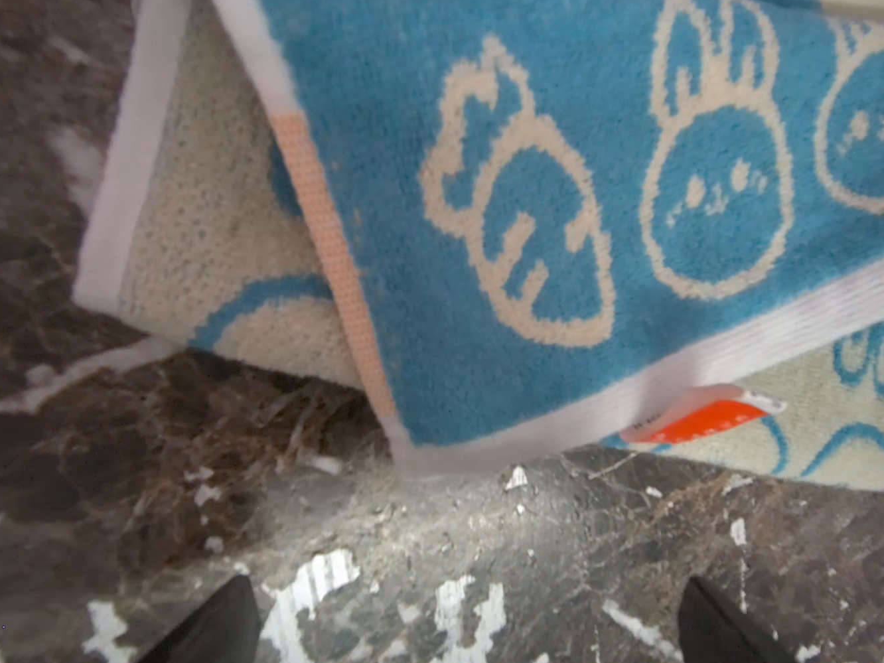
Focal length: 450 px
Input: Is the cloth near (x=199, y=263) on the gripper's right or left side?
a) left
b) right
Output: a) left
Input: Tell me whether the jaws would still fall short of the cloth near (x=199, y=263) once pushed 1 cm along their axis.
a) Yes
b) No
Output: a) Yes
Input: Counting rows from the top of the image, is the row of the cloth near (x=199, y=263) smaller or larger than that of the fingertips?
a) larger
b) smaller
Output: b) smaller
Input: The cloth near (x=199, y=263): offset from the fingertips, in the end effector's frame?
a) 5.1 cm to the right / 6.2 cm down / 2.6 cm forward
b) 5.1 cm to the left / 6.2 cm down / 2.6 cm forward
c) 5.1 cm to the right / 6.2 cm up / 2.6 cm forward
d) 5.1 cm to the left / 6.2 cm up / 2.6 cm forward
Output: d) 5.1 cm to the left / 6.2 cm up / 2.6 cm forward
